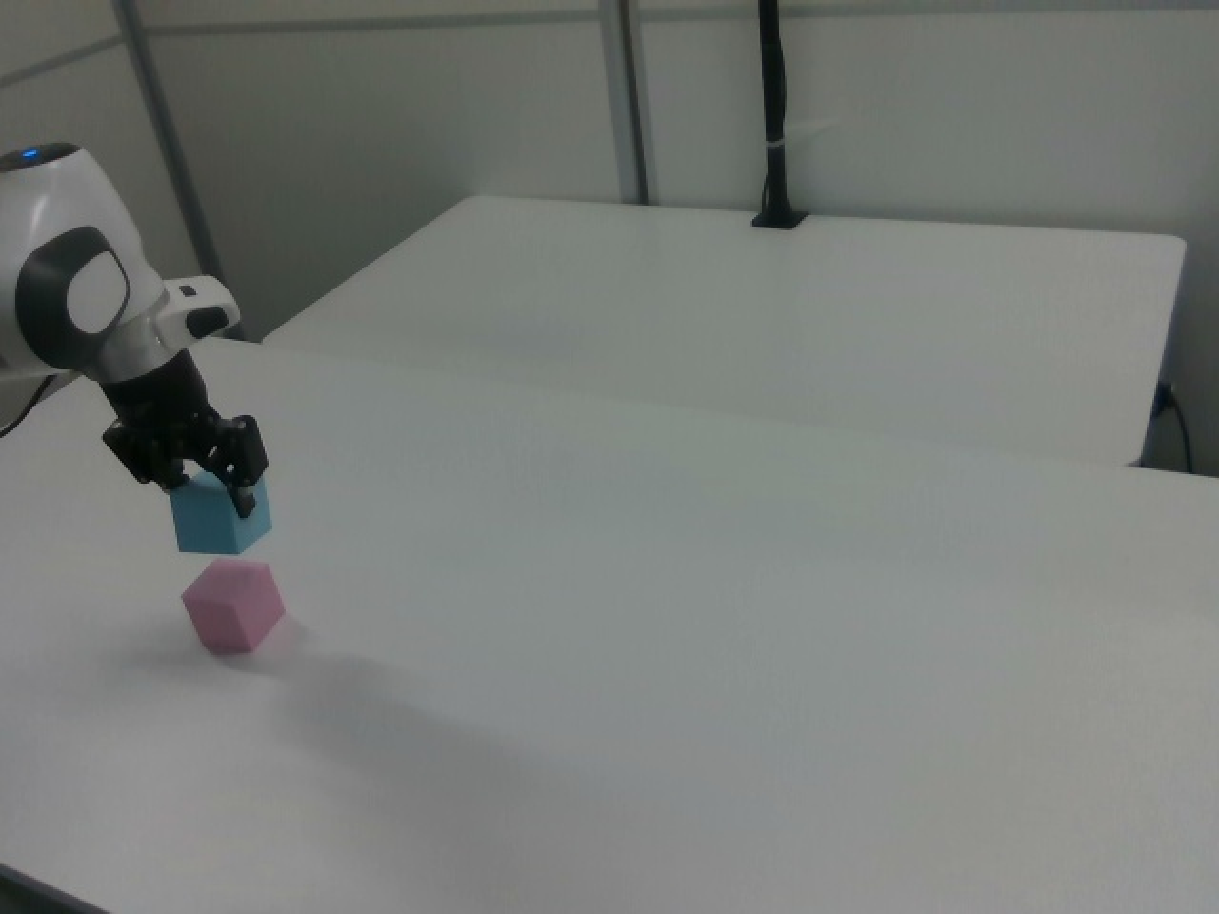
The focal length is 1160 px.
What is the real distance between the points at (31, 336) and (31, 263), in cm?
4.9
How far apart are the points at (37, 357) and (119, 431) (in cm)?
23.0
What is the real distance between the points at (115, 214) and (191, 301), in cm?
9.3
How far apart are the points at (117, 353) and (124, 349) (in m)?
0.007
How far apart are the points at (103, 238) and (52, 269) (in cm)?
6.3
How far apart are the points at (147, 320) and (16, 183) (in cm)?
13.8
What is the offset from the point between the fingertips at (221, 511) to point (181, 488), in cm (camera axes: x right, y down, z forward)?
-3.2, -2.1, -1.3
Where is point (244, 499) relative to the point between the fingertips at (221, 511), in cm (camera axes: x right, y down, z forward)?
3.0, -1.2, -2.8
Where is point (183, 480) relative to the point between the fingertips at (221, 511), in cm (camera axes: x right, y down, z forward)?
-3.1, -2.8, -1.0
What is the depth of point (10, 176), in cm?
81.8
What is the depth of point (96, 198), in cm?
85.3
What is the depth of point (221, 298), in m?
0.948
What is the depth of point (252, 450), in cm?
100.6
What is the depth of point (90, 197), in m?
0.848
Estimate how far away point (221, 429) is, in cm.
98.9
